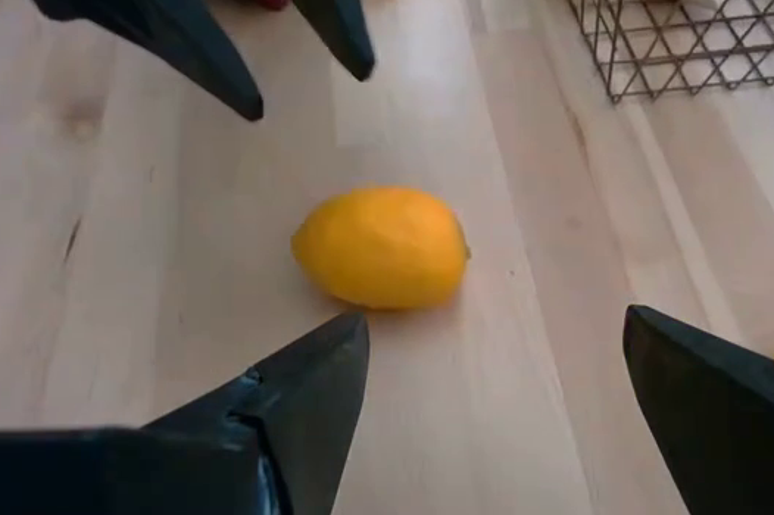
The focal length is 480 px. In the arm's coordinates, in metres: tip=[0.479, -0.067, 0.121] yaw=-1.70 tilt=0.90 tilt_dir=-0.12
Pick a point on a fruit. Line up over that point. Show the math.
Fruit: pixel (380, 246)
Spot straight below the gripper: (470, 430)
Error right in the picture ≈ -0.038 m
Error up in the picture ≈ 0.063 m
Picture right, in the arm's axes = (cos(yaw), sin(yaw)) = (cos(-1.70), sin(-1.70)) = (-0.129, -0.992)
Picture up, in the arm's axes = (-sin(yaw), cos(yaw)) = (0.992, -0.129)
Move = error right × picture right + error up × picture up = -0.038 × (-0.129, -0.992) + 0.063 × (0.992, -0.129) = (0.067, 0.030) m
New position = tip + move = (0.479, -0.067) + (0.067, 0.030) = (0.546, -0.037) m
Length of the move = √(0.067² + 0.030²) = 0.073 m
Lined up already (within 0.02 m)? 0.073 ≥ 0.02, so no
